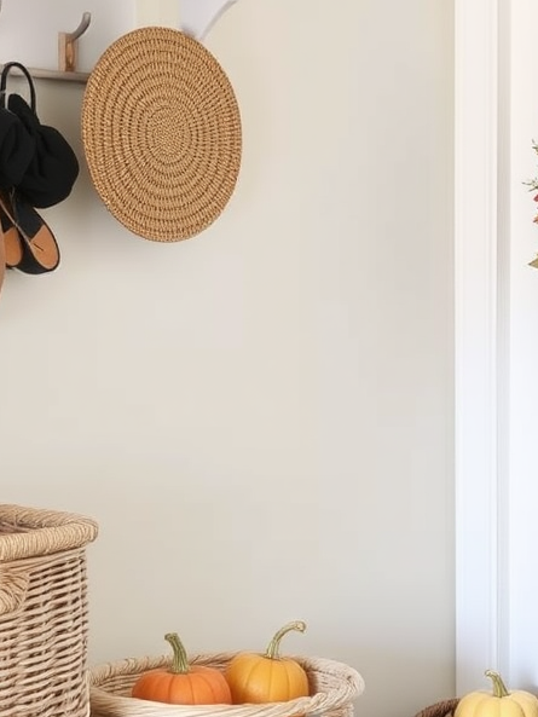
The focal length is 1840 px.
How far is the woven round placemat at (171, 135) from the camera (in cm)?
227.7
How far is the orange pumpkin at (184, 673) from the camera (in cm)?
220.3
